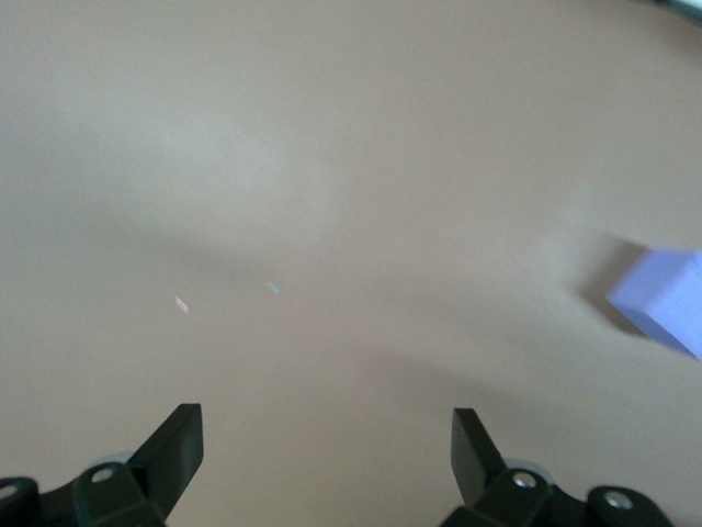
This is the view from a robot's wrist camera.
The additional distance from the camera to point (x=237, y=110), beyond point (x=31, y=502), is 28 cm.
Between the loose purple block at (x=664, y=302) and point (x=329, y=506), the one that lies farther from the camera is point (x=329, y=506).
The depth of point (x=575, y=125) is 37 cm.
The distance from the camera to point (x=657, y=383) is 39 cm.
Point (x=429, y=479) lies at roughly 41 cm from the camera.
